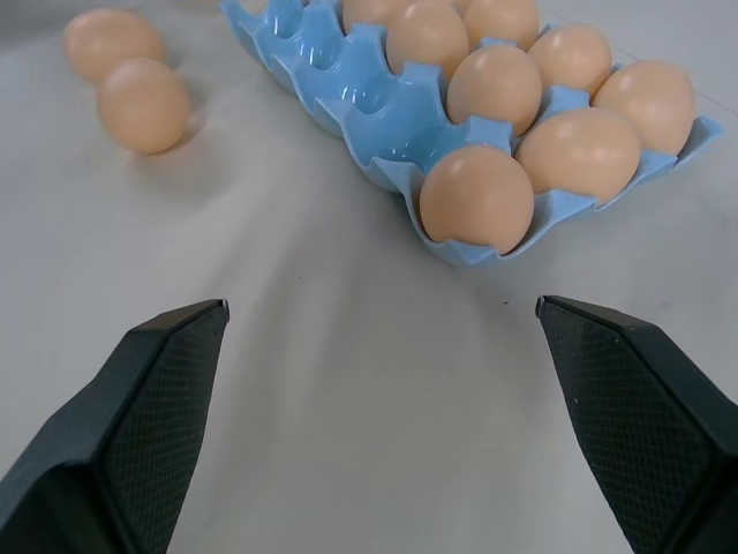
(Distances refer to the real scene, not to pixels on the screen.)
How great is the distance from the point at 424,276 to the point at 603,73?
130mm

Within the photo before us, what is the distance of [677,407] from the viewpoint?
6.1 centimetres

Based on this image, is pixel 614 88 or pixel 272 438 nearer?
pixel 272 438

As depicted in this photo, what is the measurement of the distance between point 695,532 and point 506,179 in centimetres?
11.7

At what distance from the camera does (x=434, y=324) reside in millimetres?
170

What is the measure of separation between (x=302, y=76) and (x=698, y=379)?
21.8 cm

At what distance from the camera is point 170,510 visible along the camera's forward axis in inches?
2.74

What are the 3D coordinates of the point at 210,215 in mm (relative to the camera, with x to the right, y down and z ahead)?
(-70, -28, 208)

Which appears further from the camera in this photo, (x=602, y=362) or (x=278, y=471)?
(x=278, y=471)

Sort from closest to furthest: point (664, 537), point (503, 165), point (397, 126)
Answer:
point (664, 537) → point (503, 165) → point (397, 126)

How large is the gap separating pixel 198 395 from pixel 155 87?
181mm

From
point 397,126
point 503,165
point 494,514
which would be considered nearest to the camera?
point 494,514

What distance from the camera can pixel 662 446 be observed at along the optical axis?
0.063m

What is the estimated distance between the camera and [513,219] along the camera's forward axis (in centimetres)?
15.4

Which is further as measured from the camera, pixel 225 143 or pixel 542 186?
pixel 225 143

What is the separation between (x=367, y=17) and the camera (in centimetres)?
25.4

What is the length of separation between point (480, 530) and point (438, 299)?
0.082 m

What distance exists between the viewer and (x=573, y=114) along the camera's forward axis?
17.5 cm

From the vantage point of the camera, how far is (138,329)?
7.5cm

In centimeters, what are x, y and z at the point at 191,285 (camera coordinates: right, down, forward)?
(-6.9, 0.4, 18.3)

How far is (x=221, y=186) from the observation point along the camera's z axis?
0.721ft

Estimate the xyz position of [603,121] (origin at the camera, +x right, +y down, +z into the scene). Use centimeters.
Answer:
(8.9, -5.8, 16.8)
